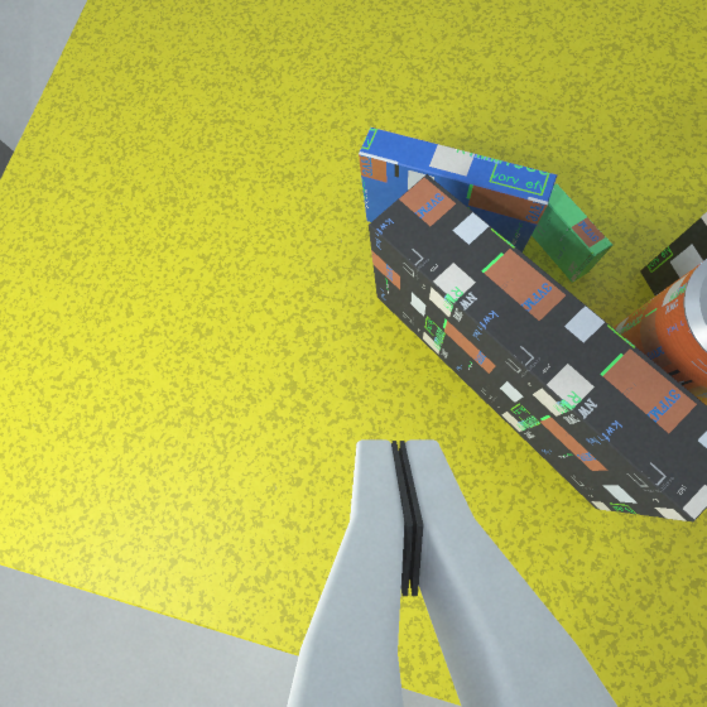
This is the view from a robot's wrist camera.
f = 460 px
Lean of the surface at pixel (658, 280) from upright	0 deg
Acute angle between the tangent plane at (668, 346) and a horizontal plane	90 deg
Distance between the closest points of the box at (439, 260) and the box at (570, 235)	6.6 centimeters
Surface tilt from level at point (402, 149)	0 deg
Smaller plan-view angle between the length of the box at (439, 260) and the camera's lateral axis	48 deg
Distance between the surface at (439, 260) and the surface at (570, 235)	12.7 centimeters
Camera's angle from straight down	17 deg
